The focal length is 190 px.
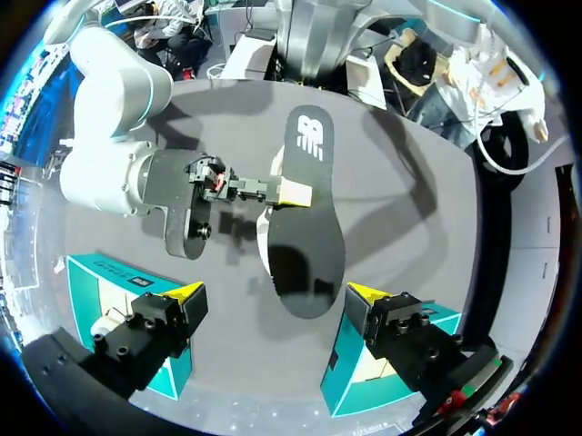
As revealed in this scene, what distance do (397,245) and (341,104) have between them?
446mm

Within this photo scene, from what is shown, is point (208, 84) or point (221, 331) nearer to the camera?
point (221, 331)

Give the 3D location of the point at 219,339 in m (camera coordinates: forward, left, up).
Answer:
(0.408, 0.168, -0.317)

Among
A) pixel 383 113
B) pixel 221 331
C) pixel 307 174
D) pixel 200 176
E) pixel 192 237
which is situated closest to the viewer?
pixel 200 176

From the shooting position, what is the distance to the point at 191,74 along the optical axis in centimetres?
118.9

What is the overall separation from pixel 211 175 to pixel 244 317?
391 mm

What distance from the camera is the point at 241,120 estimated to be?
0.461m

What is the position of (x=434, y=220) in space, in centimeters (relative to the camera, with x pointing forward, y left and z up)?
(48.7, -48.7, -0.9)

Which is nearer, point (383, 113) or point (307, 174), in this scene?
point (307, 174)

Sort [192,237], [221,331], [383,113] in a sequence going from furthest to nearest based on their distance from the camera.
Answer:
[383,113], [221,331], [192,237]

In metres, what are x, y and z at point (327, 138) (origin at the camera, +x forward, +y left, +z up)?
(0.212, -0.052, 0.094)

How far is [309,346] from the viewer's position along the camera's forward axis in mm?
426

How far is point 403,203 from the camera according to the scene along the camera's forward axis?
480 mm

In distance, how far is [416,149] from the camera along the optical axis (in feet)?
1.644

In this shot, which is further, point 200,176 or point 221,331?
point 221,331

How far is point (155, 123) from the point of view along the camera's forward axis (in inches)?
17.36

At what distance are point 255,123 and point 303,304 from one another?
44.6 centimetres

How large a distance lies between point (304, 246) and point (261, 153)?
32.3 centimetres

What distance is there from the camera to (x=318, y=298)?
0.209m

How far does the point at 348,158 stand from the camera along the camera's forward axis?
0.476 meters

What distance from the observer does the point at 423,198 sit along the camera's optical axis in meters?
0.489

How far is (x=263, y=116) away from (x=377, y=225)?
0.422 metres

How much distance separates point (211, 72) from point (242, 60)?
858 mm
